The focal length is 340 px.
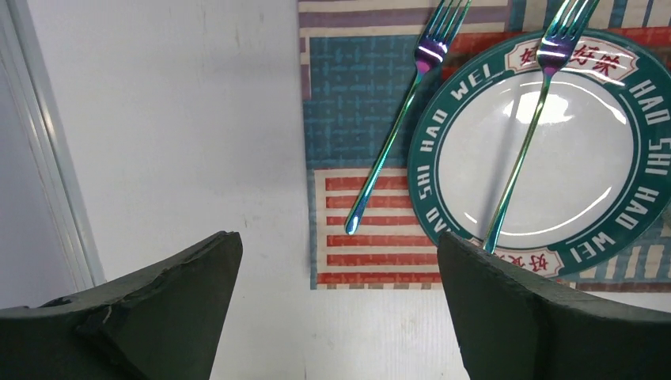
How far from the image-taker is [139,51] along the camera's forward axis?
0.28 m

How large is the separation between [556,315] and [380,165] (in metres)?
0.23

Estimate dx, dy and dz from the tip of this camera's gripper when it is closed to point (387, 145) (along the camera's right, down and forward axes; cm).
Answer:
(4.1, -5.8, 13.9)

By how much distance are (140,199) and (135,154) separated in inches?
1.70

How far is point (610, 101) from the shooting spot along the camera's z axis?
0.835 ft

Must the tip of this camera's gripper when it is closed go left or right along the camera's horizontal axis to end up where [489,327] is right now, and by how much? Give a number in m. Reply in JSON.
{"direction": "right", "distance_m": 0.043}

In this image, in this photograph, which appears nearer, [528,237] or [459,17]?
[459,17]

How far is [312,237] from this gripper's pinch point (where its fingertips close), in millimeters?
174

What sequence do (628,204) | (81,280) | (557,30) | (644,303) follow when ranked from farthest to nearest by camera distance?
1. (81,280)
2. (644,303)
3. (628,204)
4. (557,30)

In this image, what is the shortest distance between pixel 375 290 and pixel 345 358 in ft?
0.31

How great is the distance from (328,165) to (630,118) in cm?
23.4

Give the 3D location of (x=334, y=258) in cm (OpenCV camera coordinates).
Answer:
(-0.5, 6.1, 32.1)

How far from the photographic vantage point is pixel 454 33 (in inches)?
10.12

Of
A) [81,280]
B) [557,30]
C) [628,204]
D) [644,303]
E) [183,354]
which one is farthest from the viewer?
[81,280]

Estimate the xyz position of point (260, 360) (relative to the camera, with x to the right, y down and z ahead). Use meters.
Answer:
(-0.089, 0.187, 0.382)

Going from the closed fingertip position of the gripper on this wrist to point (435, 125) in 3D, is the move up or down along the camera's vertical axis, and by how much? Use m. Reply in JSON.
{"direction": "up", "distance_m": 0.071}

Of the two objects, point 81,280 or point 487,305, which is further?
point 81,280

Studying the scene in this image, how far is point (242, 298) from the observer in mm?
355

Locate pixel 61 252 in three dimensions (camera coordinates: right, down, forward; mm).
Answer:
(-335, 71, 407)

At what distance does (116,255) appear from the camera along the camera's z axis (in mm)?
349

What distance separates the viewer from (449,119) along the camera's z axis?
27.0cm

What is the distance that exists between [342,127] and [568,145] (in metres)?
0.18

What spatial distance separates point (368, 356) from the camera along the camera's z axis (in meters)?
0.37

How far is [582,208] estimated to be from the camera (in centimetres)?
28.7

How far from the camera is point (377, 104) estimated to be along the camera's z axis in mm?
281

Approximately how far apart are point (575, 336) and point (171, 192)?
0.33m

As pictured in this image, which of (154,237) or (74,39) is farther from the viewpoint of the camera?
(154,237)
